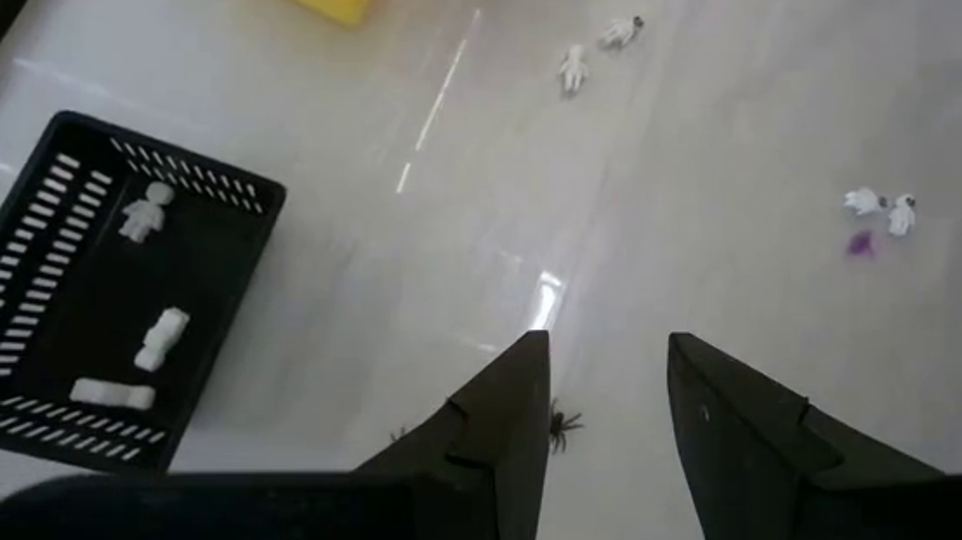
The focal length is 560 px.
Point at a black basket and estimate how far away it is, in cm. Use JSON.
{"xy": [122, 289], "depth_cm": 30.9}
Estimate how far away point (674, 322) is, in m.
0.397
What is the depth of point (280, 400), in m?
0.327
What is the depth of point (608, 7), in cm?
42.1
